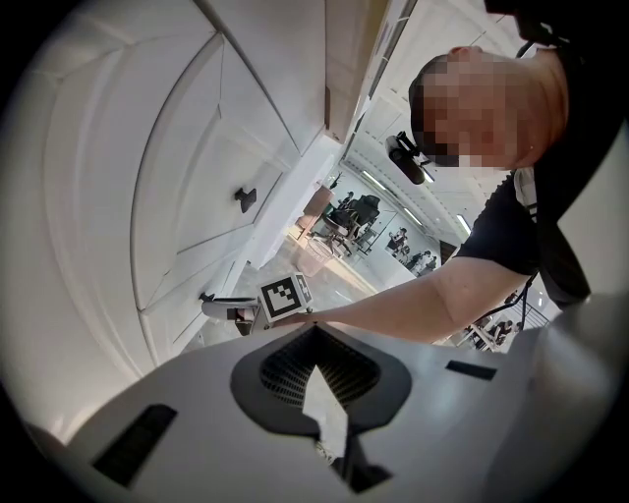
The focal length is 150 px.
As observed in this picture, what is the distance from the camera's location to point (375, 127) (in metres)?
2.94

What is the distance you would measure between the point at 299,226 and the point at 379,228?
3.79 meters

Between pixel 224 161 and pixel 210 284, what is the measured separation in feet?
0.80

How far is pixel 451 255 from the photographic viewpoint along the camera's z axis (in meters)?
5.08

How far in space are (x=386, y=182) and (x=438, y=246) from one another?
367.1cm

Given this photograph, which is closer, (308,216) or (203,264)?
(203,264)

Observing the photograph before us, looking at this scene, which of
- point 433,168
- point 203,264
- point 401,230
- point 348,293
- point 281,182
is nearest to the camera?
point 203,264

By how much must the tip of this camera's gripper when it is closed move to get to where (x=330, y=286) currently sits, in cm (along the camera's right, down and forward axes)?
(15.7, 29.8, 136.1)

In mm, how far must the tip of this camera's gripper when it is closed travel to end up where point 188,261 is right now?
167

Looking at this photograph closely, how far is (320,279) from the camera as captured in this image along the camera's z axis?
147.3cm

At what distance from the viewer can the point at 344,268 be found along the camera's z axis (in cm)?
226.4

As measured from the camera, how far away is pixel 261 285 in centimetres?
22.2

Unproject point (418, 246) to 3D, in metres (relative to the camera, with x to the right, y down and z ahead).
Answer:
(4.228, -0.234, 5.315)

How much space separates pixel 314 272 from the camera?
1.35 m

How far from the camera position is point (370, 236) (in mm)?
4865

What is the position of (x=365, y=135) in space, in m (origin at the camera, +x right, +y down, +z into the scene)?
(1.468, -3.391, 3.510)

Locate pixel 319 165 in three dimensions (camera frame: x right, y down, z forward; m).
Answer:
(0.030, -0.472, 0.739)

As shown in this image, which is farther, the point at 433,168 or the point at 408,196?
the point at 408,196

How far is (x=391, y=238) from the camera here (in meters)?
4.96

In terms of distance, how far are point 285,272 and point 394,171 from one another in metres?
5.29

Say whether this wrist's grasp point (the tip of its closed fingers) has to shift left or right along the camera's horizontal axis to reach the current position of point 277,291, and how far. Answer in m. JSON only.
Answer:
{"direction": "left", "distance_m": 0.065}

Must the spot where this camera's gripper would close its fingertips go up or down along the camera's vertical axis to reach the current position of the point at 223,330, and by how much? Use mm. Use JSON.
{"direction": "down", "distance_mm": 273}

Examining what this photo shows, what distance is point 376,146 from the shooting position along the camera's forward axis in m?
3.70

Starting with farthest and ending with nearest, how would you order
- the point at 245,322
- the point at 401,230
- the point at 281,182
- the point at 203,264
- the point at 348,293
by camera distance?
1. the point at 401,230
2. the point at 348,293
3. the point at 281,182
4. the point at 245,322
5. the point at 203,264

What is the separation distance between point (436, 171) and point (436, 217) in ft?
9.59

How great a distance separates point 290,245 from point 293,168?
1418mm

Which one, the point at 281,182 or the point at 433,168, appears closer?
the point at 281,182
